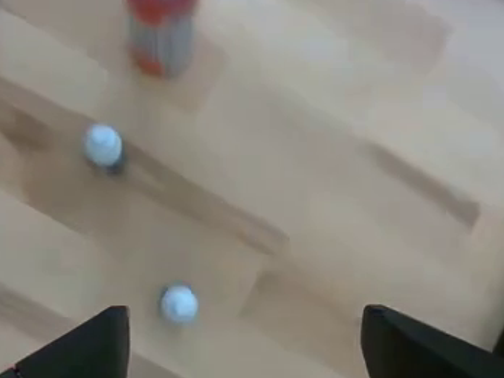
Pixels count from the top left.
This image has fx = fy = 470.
Trimming the image upward from its lower edge, which of the red-orange bottle at column 162, row 34 or the small white-capped bottle at column 177, row 303 is the first to be trimmed off? -> the small white-capped bottle
If objects in the photo were listed from top to bottom, which of the small white-capped bottle at column 177, row 303 or the red-orange bottle at column 162, row 34 would come later? -> the small white-capped bottle
